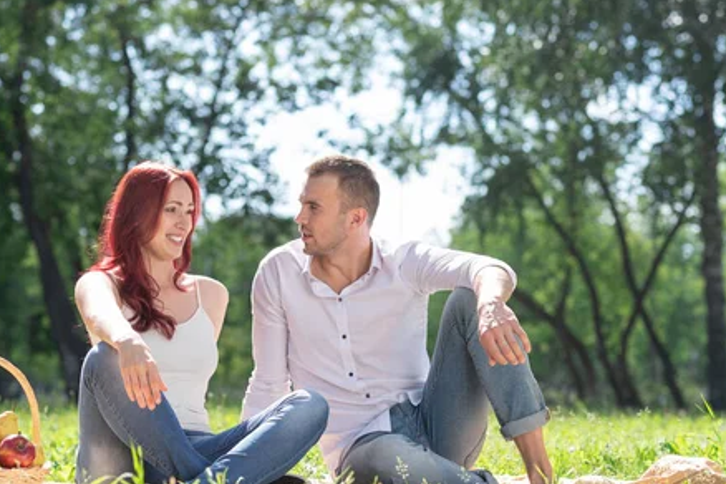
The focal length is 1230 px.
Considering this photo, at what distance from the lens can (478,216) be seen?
79.9 ft

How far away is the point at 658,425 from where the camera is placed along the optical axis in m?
11.7

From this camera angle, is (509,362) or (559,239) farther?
(559,239)

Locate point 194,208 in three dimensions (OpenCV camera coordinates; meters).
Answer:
(-0.82, -0.17, 5.98)

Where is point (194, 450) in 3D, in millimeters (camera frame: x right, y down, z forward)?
(-739, 913, 5401)

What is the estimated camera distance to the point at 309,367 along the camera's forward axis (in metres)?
6.03

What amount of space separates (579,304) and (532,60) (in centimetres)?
2143

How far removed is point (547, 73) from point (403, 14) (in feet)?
13.3

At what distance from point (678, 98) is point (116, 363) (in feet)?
57.5

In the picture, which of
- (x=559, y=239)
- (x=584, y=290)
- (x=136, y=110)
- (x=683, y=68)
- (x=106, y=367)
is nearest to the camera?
(x=106, y=367)

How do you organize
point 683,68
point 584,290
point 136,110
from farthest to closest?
point 584,290 → point 136,110 → point 683,68

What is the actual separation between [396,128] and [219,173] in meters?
4.30

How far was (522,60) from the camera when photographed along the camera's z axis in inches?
864

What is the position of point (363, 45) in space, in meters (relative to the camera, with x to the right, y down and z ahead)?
(0.02, -3.94, 24.76)

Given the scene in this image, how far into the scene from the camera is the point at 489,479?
552 cm

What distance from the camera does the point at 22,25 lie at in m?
21.2

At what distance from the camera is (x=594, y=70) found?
21.1 m

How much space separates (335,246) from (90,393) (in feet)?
4.52

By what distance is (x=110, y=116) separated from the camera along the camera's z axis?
22.6 m

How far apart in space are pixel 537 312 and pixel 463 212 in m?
3.61

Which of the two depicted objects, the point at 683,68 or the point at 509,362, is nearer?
the point at 509,362

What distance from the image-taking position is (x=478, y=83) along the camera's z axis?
24.9 m

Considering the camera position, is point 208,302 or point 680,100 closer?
point 208,302
